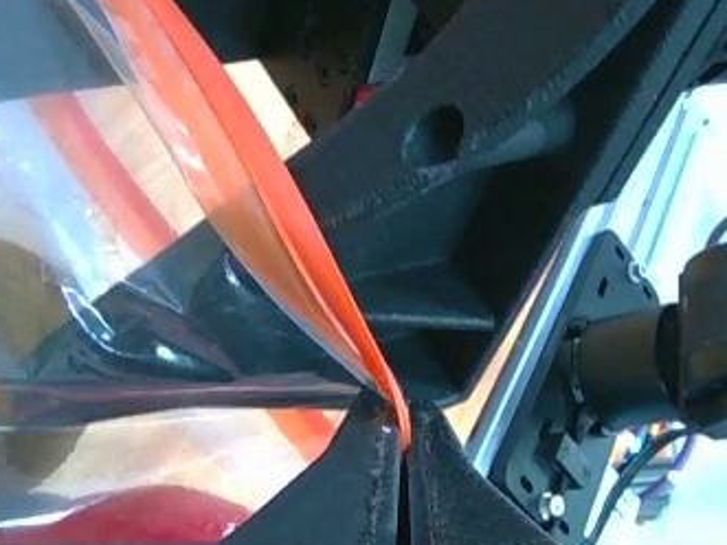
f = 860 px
Prompt: Give me the depth of the spot at pixel (633,385). (Unit: cm)
Response: 44

Prompt: Depth reading at the spot at pixel (662,91)? (Unit: cm)
Response: 12

Prompt: Give the 3D distance separating the spot at pixel (662,91) and the spot at pixel (460,317). (Unit: cm)
Response: 5

